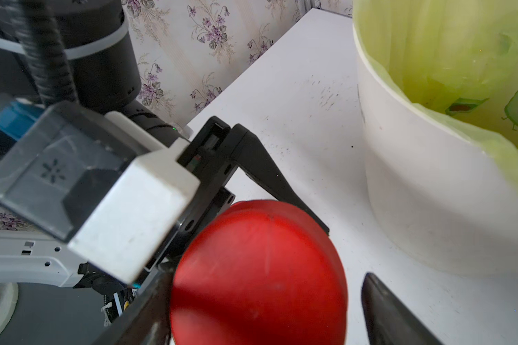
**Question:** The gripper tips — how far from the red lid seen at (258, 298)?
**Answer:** about 14 millimeters

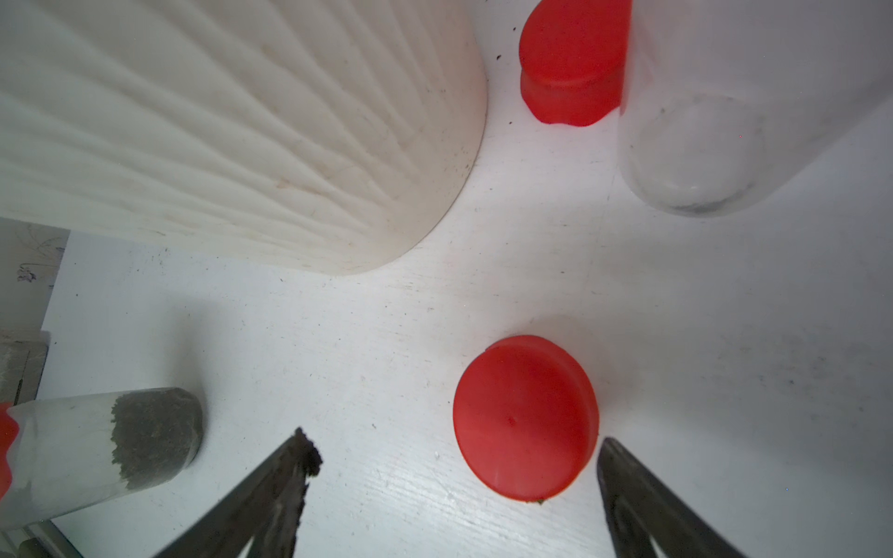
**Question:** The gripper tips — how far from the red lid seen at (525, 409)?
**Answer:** about 60 millimeters

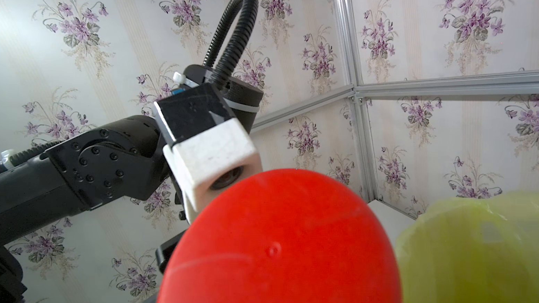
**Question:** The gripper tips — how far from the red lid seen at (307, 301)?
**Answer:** about 43 millimeters

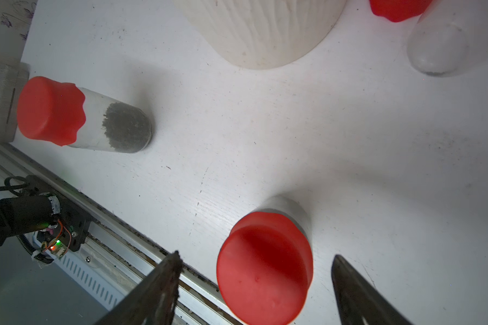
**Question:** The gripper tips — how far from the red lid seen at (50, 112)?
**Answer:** about 252 millimeters

